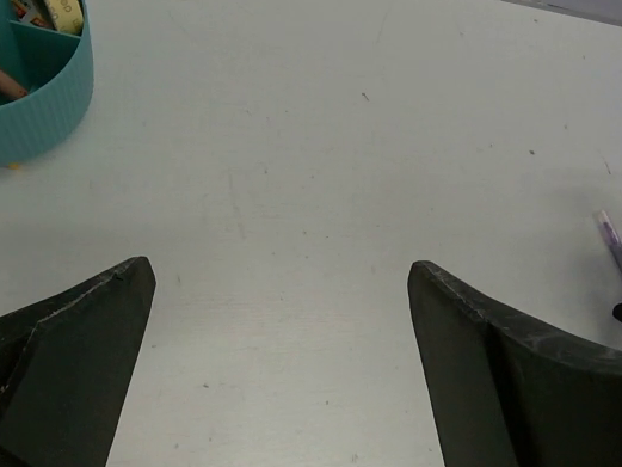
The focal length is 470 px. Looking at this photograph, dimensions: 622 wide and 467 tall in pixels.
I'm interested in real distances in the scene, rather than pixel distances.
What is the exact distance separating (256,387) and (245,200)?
150 millimetres

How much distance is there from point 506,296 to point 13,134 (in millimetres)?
430

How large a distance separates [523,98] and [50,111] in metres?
0.496

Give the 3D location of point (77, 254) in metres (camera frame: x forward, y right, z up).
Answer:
(0.338, -0.172, -0.016)

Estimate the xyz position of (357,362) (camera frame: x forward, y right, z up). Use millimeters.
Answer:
(386, 38, -105)

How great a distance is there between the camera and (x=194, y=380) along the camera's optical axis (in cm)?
34.0

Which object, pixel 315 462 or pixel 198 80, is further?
pixel 198 80

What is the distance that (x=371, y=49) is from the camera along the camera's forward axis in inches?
19.46

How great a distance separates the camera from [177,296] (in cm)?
35.4

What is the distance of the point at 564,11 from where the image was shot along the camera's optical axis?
65.2cm

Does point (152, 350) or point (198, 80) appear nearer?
point (152, 350)

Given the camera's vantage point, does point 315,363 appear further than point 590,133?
No

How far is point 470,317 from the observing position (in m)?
0.098

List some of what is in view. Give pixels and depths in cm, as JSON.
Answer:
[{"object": "round teal organizer", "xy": [11, 117], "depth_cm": 26.8}]

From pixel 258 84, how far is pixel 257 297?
20.1 cm

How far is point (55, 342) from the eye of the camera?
9.2cm

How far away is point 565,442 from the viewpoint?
0.066 meters

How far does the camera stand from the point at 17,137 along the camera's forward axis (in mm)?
291
